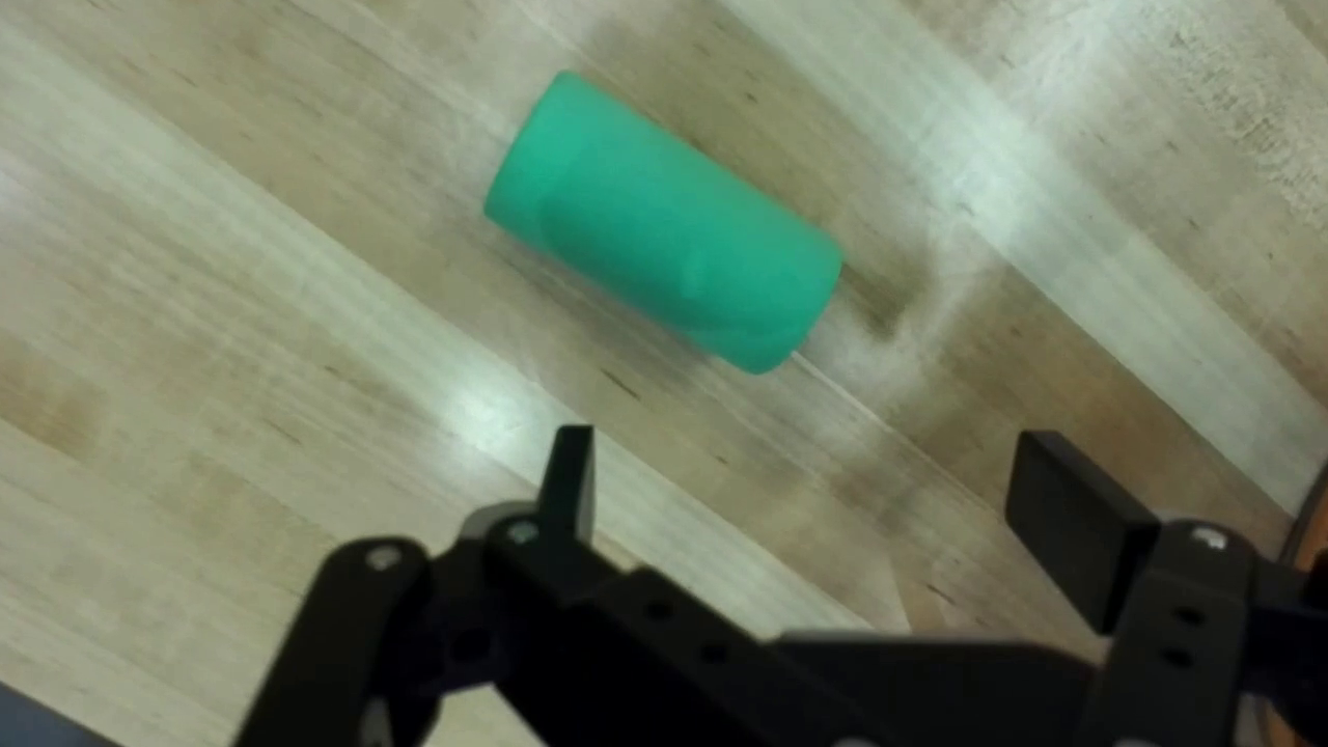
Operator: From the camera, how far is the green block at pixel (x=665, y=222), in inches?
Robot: 6.3
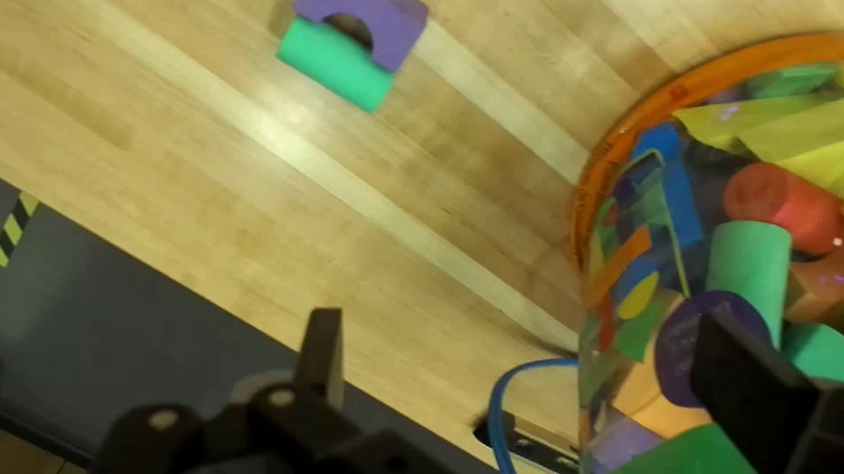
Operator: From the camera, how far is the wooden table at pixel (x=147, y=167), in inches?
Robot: 20.3
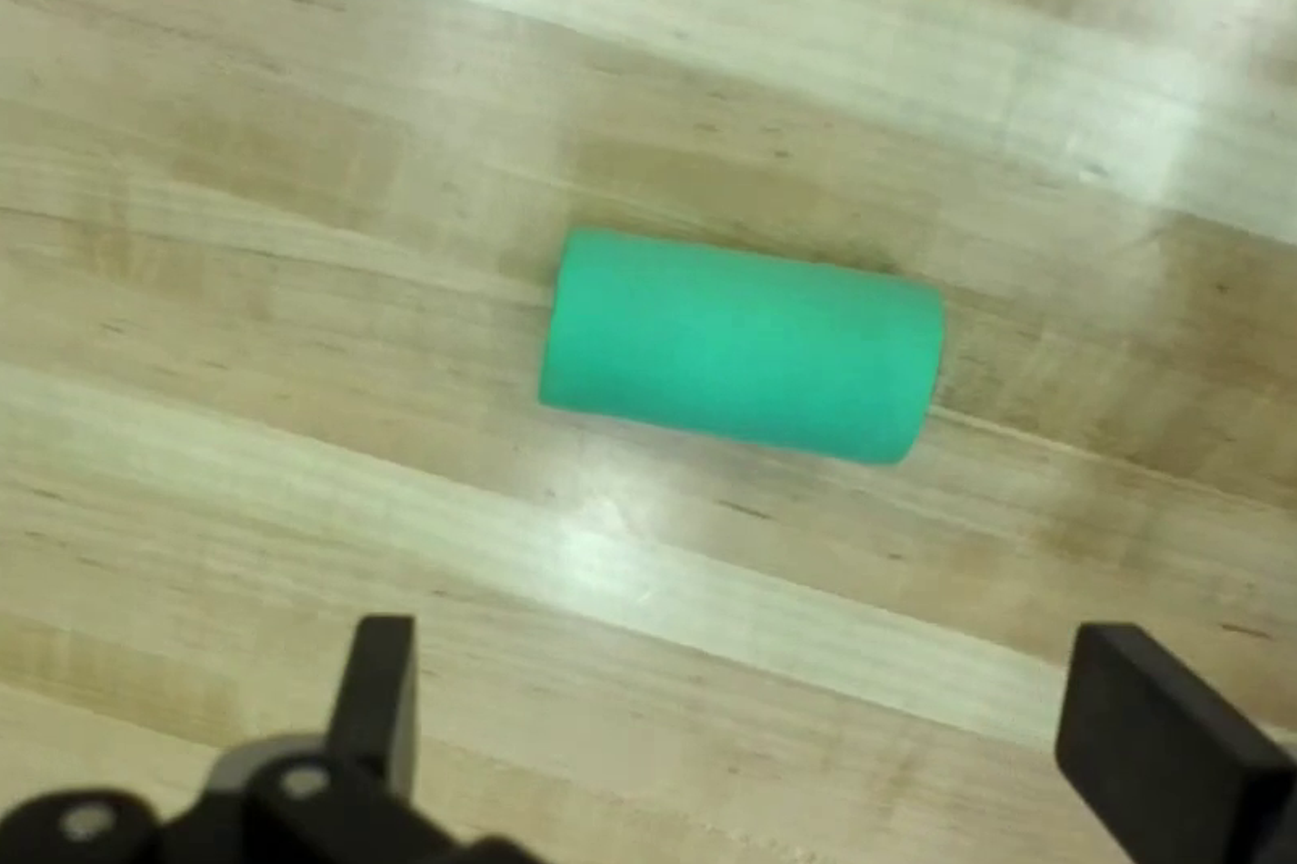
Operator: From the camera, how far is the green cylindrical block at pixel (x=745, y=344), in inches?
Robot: 8.9
